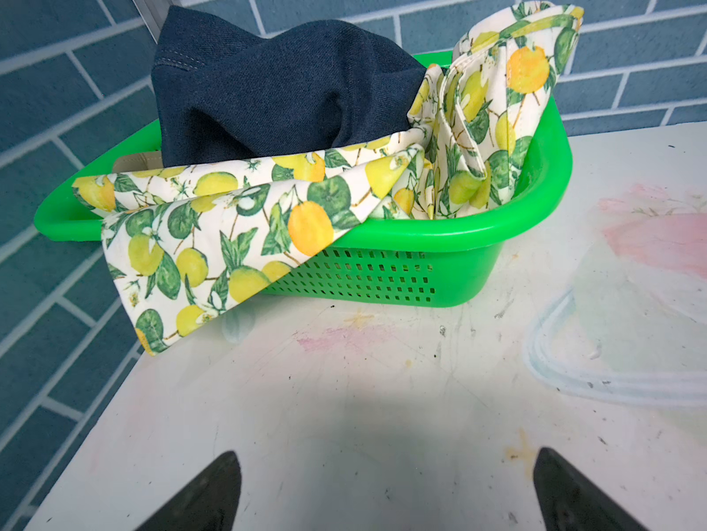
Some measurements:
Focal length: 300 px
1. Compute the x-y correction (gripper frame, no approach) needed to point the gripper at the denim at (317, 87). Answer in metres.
0.05 to the left and 0.11 up
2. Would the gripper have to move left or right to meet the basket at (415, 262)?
right
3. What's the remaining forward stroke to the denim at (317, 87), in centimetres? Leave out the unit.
18
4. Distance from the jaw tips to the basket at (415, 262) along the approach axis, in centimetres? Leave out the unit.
10
